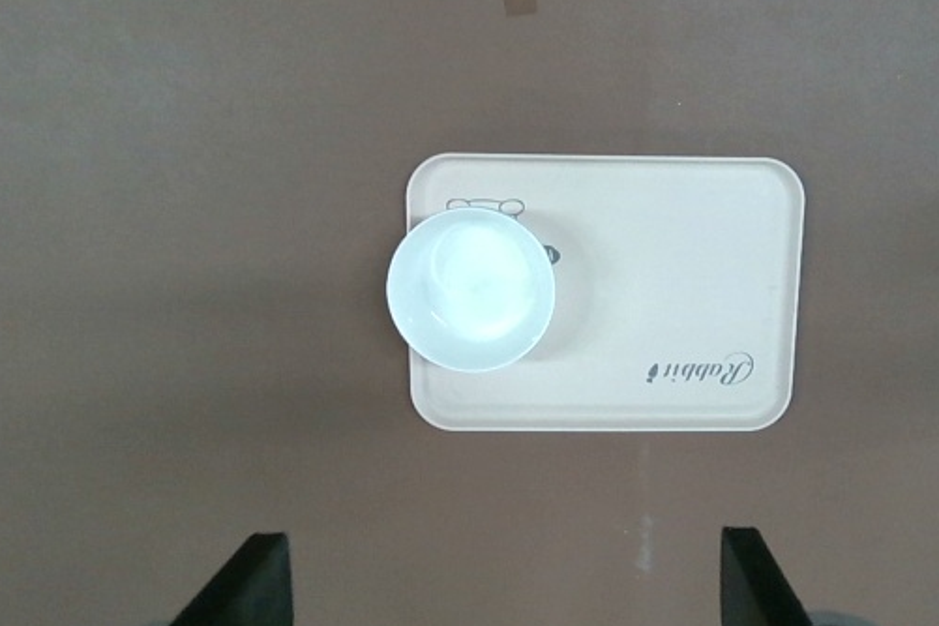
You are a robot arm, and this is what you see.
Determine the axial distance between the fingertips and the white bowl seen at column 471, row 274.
15.3 in from the fingertips.
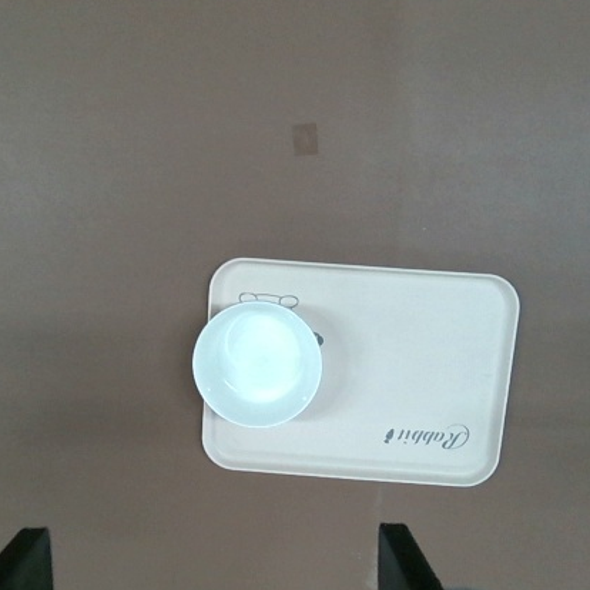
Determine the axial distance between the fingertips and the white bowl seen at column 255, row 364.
15.1 in from the fingertips.
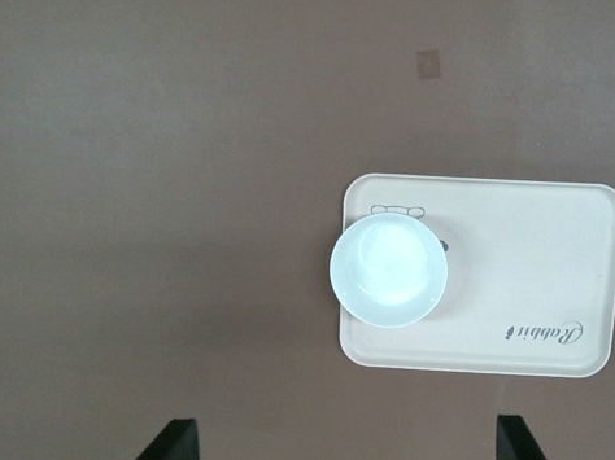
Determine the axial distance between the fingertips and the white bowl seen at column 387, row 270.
15.1 in from the fingertips.
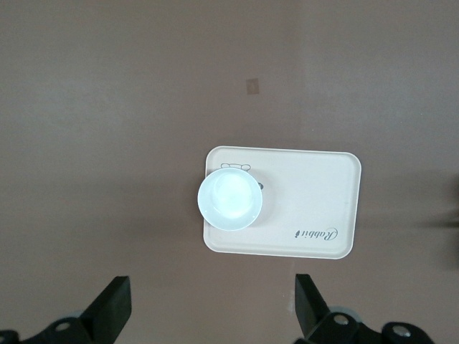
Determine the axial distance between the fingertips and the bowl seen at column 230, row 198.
15.1 in from the fingertips.
